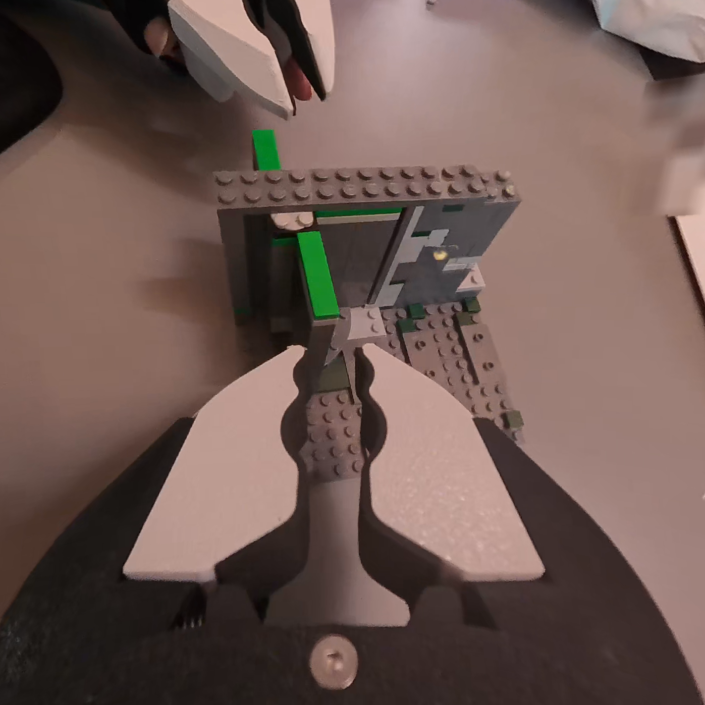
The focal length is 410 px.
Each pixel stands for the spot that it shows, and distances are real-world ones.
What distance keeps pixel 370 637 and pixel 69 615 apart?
0.043 metres

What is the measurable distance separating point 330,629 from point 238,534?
0.023 metres

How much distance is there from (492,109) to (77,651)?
0.364 m

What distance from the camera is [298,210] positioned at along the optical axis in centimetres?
13.8

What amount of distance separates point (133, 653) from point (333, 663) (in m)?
0.025

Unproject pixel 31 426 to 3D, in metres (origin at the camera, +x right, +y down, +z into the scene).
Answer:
(-0.133, 0.031, 0.160)

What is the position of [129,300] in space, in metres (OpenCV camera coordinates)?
(-0.108, -0.024, 0.193)

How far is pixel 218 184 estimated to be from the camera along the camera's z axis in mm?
135

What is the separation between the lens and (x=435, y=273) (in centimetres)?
18.9

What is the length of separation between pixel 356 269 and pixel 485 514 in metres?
0.120

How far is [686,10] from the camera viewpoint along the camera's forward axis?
1.109 ft

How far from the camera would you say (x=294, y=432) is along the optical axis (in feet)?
0.321

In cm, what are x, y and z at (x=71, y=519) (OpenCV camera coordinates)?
(-10.9, 6.5, 14.9)

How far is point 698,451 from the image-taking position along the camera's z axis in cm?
21.9

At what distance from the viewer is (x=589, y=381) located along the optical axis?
22.5 centimetres

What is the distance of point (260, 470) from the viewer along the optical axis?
79mm

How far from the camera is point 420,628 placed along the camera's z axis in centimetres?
5.2
